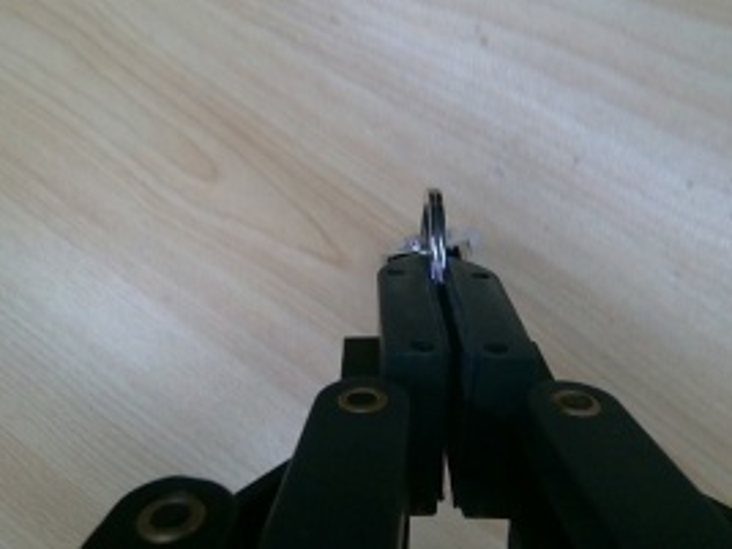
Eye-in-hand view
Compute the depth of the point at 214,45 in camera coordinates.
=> around 19.3 centimetres
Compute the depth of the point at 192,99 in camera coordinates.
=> around 19.2 centimetres
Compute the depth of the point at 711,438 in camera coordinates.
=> around 16.0 centimetres
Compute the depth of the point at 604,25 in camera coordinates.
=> around 17.7 centimetres
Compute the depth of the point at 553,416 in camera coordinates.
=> around 7.0 centimetres
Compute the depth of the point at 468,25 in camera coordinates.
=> around 18.2 centimetres
